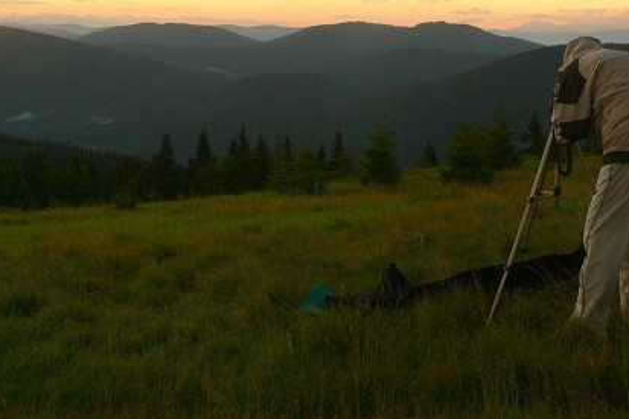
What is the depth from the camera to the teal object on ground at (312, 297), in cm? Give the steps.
Edges: (298, 307), (328, 307)
Actual span across the view ≈ 28.6 cm
Apparent span = 328 - 298 = 30 px
Focal length ≈ 620 px
Distance from the camera = focal length * actual span / apparent span = 620 * 28.6 / 30 = 591.1 cm
